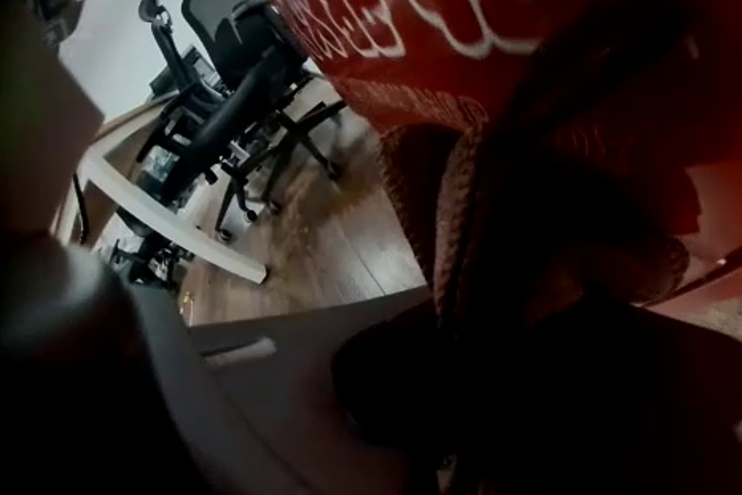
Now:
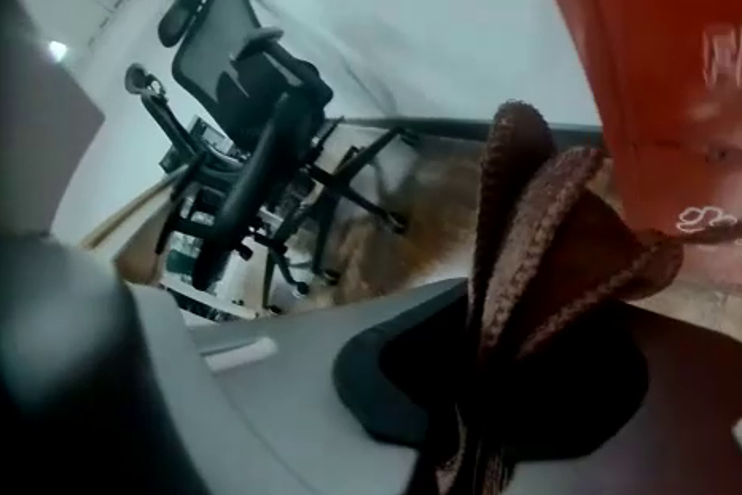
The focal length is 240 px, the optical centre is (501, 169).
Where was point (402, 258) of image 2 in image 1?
[329, 199]
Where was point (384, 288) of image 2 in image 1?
[311, 221]
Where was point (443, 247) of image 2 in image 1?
[360, 196]
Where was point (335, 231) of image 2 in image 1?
[288, 171]
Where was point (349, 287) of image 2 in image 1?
[287, 217]
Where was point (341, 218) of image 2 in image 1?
[296, 162]
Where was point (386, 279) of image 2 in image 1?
[314, 214]
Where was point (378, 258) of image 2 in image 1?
[314, 197]
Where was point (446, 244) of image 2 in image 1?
[363, 194]
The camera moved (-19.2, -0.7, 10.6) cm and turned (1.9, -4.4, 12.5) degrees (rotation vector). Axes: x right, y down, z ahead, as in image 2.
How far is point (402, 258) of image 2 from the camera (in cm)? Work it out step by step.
In image 1: (329, 199)
Lens distortion: too large to triangulate
Depth: about 62.6 cm
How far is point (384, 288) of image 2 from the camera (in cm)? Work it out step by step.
In image 1: (311, 221)
Lens distortion: too large to triangulate
Depth: about 59.8 cm
